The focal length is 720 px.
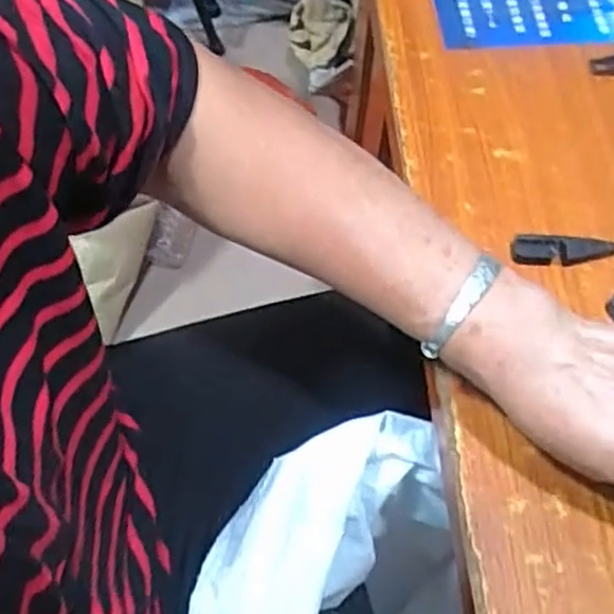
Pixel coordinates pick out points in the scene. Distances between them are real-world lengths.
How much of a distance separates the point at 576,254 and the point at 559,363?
0.446ft

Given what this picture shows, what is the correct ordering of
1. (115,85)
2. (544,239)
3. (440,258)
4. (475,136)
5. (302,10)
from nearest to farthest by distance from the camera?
(115,85)
(440,258)
(544,239)
(475,136)
(302,10)

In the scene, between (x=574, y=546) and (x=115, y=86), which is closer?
(x=115, y=86)

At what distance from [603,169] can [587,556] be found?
10.17 inches

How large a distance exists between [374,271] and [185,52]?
0.13 metres

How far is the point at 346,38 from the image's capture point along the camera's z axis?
1038mm

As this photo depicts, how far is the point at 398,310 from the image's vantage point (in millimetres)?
343

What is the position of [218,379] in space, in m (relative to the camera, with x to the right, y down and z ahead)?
(-0.065, 0.054, 0.534)

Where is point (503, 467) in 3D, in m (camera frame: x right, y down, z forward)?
(0.106, 0.087, 0.389)

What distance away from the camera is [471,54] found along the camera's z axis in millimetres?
520

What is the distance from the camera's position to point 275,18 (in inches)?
50.99

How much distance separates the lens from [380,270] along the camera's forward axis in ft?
1.09

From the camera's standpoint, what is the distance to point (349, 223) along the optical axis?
0.33m

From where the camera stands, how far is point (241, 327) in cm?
55.3

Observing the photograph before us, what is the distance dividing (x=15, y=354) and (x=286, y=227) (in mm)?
132

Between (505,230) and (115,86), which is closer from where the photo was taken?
(115,86)

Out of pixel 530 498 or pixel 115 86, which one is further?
pixel 530 498

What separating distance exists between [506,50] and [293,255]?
11.62 inches

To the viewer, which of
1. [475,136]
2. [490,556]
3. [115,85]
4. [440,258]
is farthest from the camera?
[475,136]

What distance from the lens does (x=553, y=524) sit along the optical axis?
1.241 ft

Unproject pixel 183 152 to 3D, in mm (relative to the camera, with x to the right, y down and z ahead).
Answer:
(-56, -70, 324)

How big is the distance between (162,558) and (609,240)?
34.4 centimetres

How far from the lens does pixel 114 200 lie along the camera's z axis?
0.32 m
